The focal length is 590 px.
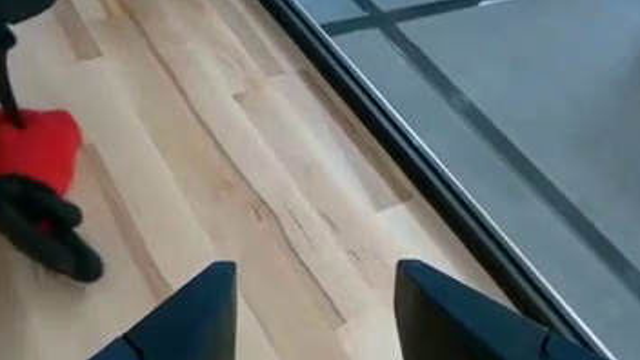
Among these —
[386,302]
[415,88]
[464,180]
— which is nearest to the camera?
[386,302]

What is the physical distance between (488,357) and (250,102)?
47.2cm

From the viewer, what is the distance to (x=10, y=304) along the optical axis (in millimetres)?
361

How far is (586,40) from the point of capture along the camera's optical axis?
2406 mm

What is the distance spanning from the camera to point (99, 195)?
42.9cm

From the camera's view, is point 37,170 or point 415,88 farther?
point 415,88

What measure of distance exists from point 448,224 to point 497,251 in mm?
44

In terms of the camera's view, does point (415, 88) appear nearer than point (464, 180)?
No

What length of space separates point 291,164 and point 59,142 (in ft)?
0.605

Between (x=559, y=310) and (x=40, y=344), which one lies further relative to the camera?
(x=559, y=310)

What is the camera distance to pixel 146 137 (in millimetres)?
477

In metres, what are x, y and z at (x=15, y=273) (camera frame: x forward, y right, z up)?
(0.375, -0.201, -0.062)

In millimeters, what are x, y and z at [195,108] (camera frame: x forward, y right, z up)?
(509, -108, 62)

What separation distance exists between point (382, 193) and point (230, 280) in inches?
16.05

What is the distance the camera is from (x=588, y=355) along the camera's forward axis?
7.4 centimetres

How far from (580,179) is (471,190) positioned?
39.4 cm

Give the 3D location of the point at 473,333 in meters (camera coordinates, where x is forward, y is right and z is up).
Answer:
(0.079, 0.020, -0.020)

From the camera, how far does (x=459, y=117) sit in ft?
6.350

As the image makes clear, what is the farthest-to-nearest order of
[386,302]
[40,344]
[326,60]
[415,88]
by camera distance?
[415,88]
[326,60]
[386,302]
[40,344]

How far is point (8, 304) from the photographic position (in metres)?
0.361

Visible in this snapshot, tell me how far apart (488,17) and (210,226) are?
2.150 m

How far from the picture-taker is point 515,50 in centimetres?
224.7

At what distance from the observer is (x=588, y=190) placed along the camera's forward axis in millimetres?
1870
